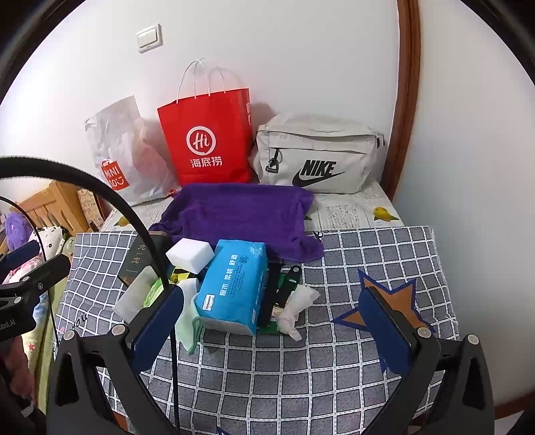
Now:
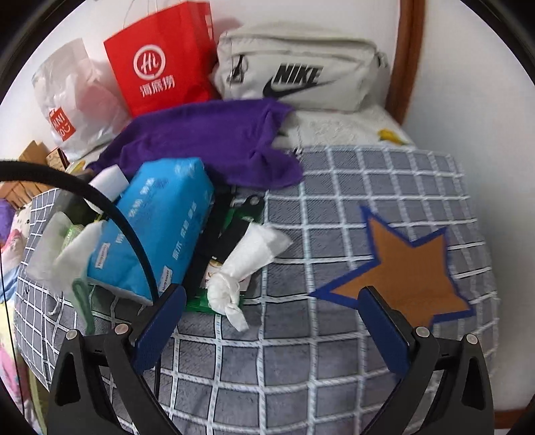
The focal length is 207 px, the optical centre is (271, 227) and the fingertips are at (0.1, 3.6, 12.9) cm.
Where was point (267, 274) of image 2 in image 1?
[308, 312]
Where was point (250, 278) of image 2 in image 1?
[299, 314]
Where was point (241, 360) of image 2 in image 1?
[296, 358]
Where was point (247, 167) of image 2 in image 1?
[292, 249]
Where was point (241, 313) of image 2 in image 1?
[297, 332]
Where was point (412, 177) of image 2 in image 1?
[395, 247]
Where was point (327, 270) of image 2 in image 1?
[339, 309]
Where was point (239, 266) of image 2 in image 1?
[294, 308]
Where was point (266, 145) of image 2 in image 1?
[302, 233]
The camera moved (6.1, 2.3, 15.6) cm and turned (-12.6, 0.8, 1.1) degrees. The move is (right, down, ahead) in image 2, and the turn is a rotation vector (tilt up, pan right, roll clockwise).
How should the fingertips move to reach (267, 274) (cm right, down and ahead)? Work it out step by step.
In image 1: (308, 312)
Lens distortion: too large to triangulate
Estimated depth ≈ 18.7 cm
Right of the camera = (x - centre x) · depth / focal length = (267 - 271) · 18.7 / 207 = -0.4 cm
Down from the camera = (y - centre y) · depth / focal length = (274 - 227) · 18.7 / 207 = 4.2 cm
Offset = (right, down, depth) - fingertips = (-0.4, 4.2, 18.7) - (0.1, 3.6, 12.9) = (-0.5, 0.6, 5.8) cm
Between the fingers? no
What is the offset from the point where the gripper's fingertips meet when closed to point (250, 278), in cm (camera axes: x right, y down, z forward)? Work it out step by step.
In image 1: (299, 314)
Lens distortion: small
With the camera's turn undone = (299, 314) rotated by (12.6, -0.8, -1.1) degrees = (296, 264)
Disparity in x = 296 - 250 = 46 px
Pixels from centre = 296 - 271 = 25 px
Depth = (focal length · move right - pixels from centre · move ahead) / disparity = (207 · 6.1 - 25 · 15.6) / 46 = (1262.7 - 390) / 46 = 872.7 / 46 = 19.0 cm
Right of the camera ≈ -2.0 cm
Down from the camera ≈ 4.8 cm
Offset = (right, down, depth) - fingertips = (-2.0, 4.8, 19.0) - (0.1, 3.6, 12.9) = (-2.1, 1.2, 6.1) cm
Between the fingers? no
